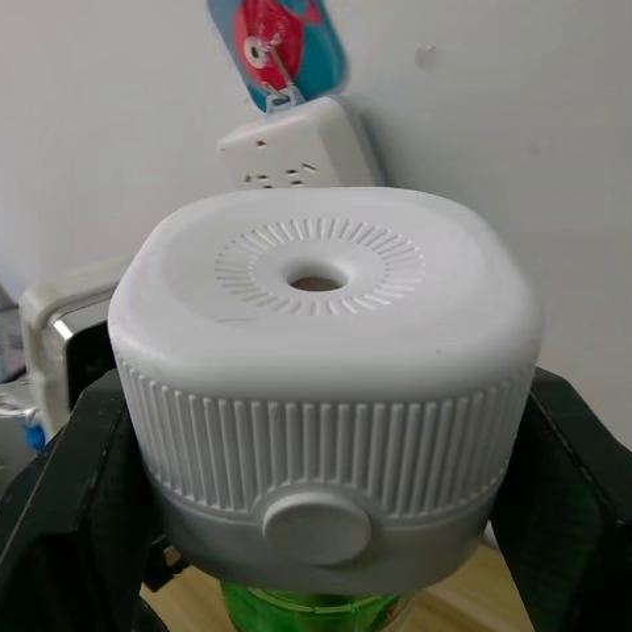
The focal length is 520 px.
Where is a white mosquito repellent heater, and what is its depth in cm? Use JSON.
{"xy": [327, 348], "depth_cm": 5.7}
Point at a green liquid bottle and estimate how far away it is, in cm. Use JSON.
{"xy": [257, 611], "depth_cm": 8.3}
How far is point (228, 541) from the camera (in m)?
0.068
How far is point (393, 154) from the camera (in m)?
0.247
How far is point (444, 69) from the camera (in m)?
0.206
